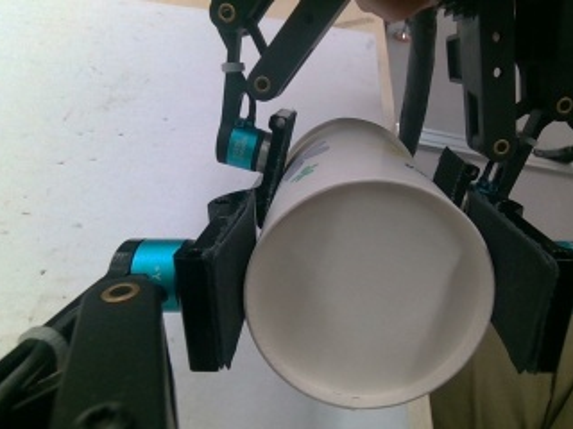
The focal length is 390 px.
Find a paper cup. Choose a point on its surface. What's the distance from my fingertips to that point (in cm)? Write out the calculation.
Where the fingertips would meet: at (359, 240), depth ~ 11.4 cm
Paper cup: at (369, 294), depth ~ 8.4 cm
Ahead = object depth - fingertip depth = 8.4 - 11.4 = -3.0 cm
Right of the fingertips ~ 0.0 cm
Down from the fingertips ~ 1.0 cm
Total distance = sqrt(ahead**2 + right**2 + down**2) = sqrt((-3.0)**2 + 0.0**2 + 1.0**2) = 3.2 cm
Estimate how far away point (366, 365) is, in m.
0.09
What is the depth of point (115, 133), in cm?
27.8
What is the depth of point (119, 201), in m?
0.24
